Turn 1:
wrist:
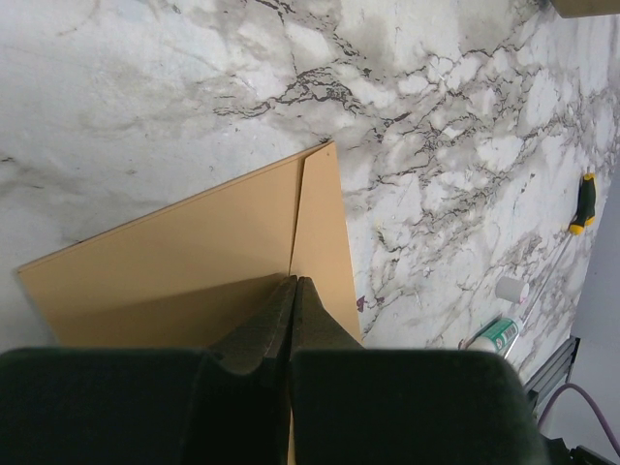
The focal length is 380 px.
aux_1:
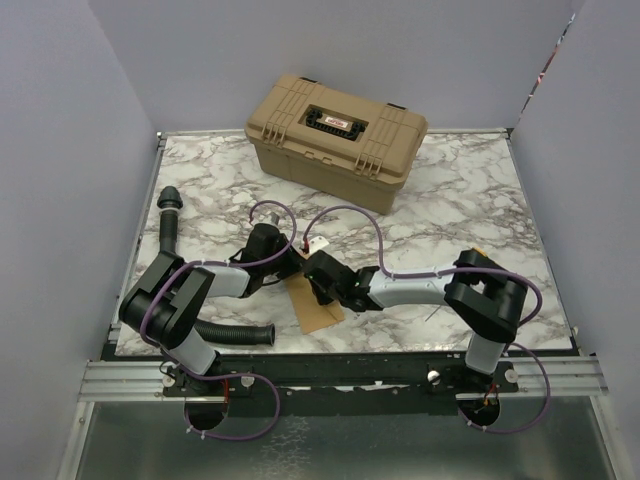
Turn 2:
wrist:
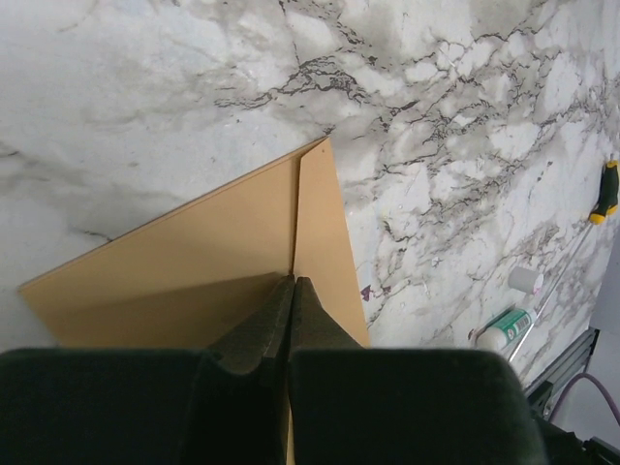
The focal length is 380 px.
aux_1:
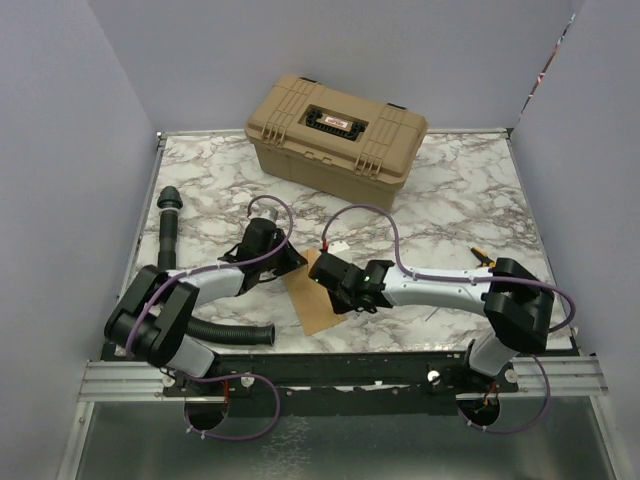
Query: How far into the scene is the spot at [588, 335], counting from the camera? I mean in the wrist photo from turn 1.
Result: 25.8 in
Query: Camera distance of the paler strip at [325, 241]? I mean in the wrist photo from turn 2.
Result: 6.4 in
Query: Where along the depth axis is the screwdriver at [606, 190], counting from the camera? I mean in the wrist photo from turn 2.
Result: 17.3 in
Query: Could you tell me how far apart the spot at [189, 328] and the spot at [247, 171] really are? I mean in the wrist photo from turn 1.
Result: 2.2 in
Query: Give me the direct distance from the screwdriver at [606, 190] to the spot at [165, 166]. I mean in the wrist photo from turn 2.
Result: 20.0 in
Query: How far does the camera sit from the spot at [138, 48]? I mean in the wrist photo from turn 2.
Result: 3.9 in
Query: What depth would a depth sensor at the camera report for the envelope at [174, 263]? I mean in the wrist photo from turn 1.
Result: 4.7 in
